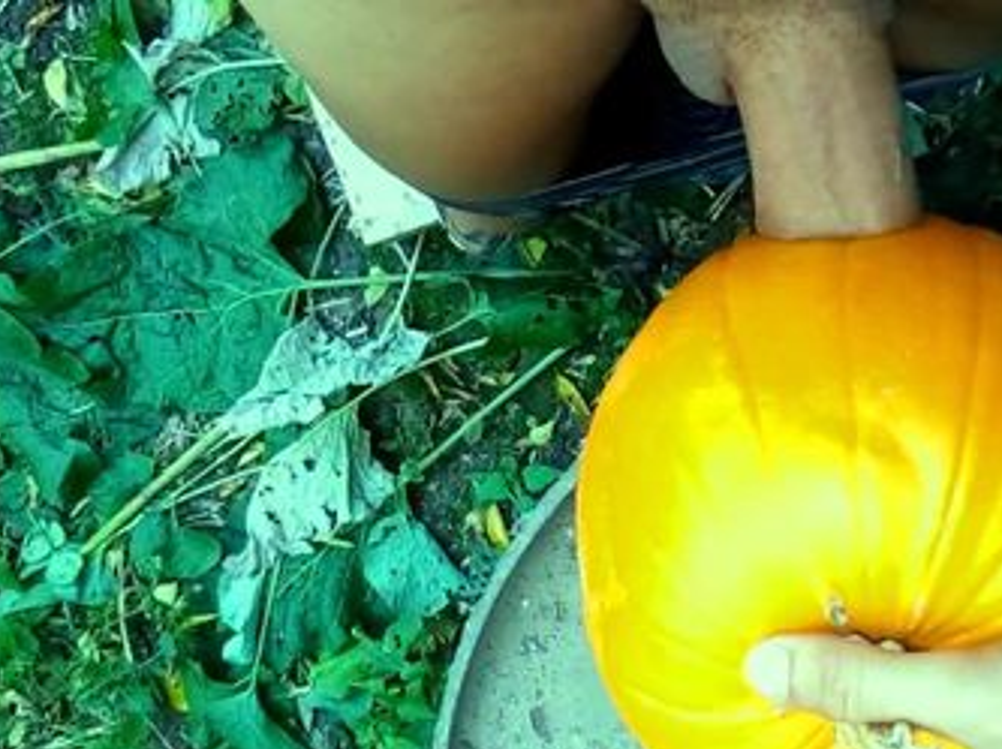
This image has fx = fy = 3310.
**Question:** Please tell me the depth of the broad green leaf at (x=185, y=284) as seen from the camera.
[1] 7.4 m [2] 4.4 m [3] 1.5 m [4] 2.6 m
**Answer:** 3

